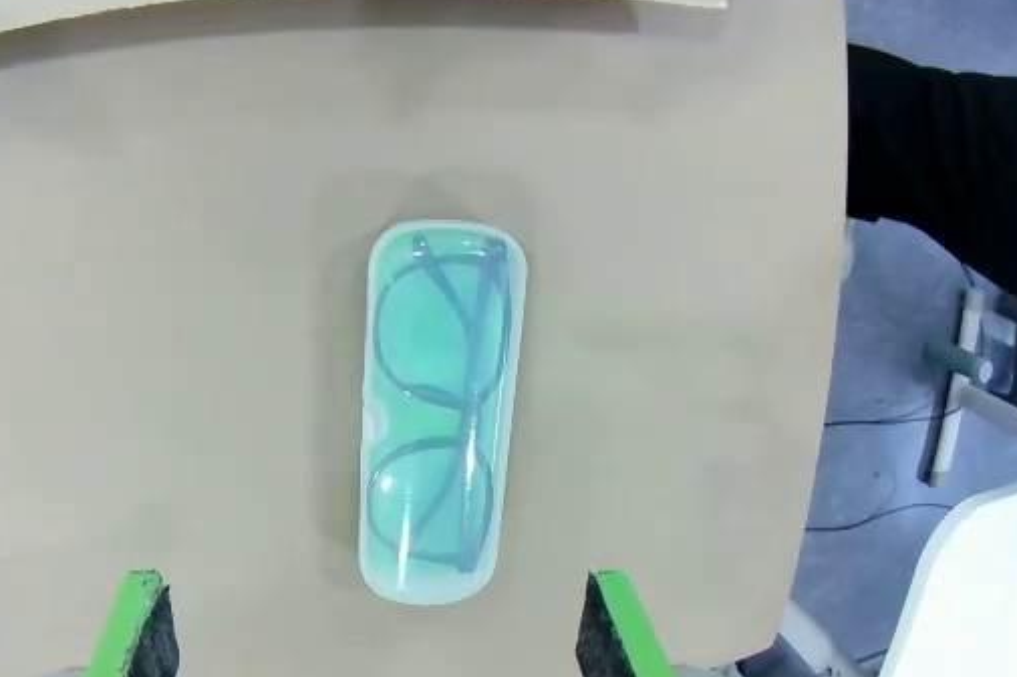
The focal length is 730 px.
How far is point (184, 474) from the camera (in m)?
0.302
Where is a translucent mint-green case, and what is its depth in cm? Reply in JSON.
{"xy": [444, 281], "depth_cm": 26.7}
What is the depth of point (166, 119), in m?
0.251
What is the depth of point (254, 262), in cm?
27.6
